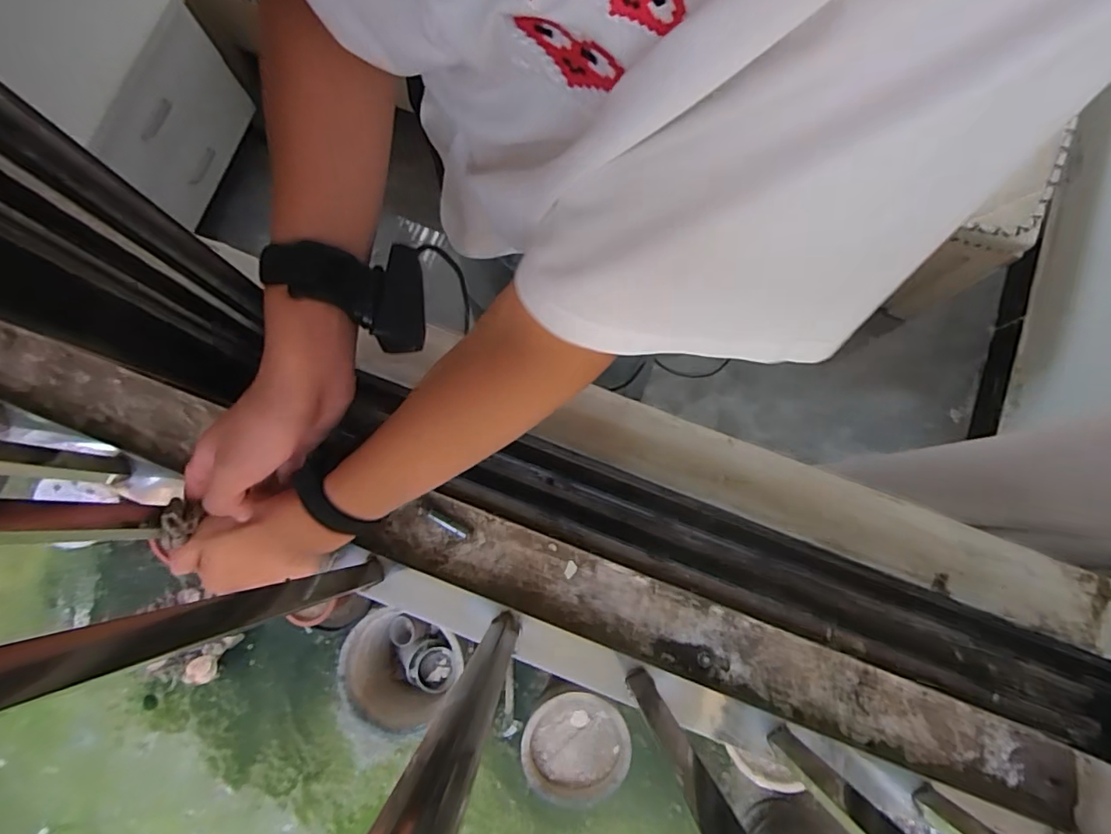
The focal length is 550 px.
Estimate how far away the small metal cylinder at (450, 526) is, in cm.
52.0
